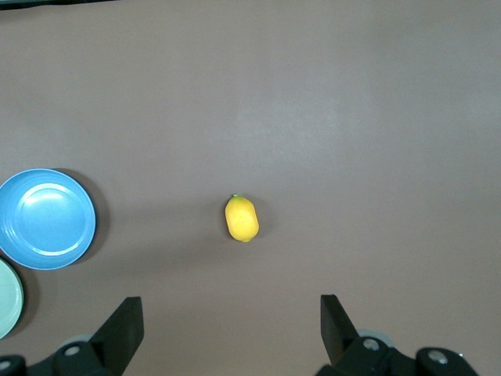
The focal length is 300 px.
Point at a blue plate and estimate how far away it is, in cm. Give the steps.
Location: (46, 219)
Opposite edges: (48, 169), (48, 269)
Span in the image = 269 - 169 = 100 px
Physical span ≈ 19.5 cm
Depth = focal length · physical span / span in the image = 300 · 19.5 / 100 = 58.5 cm
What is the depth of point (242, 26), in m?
0.582
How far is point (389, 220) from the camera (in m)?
0.620
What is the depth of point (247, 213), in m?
0.553
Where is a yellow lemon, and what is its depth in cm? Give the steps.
Location: (242, 218)
Opposite edges: (235, 194), (247, 241)
Span in the image = √((247 - 235)² + (241 - 194)²) = 49 px
Physical span ≈ 9.0 cm
Depth = focal length · physical span / span in the image = 300 · 9.0 / 49 = 55.1 cm
